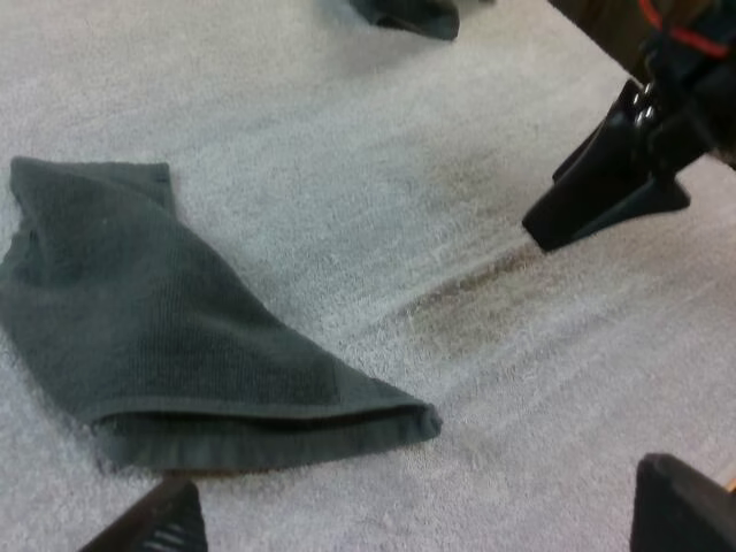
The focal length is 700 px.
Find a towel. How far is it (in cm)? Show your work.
Position in the image: (129, 319)
Opposite edges: (97, 438), (239, 281)
Span in the image = √((239 − 97)² + (438 − 281)²) = 212 px
Actual span ≈ 11.7 cm
Depth = focal length × actual span / span in the image = 700 × 11.7 / 212 = 38.6 cm
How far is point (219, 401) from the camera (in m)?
0.38
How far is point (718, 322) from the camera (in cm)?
51.8
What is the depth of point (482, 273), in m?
0.49
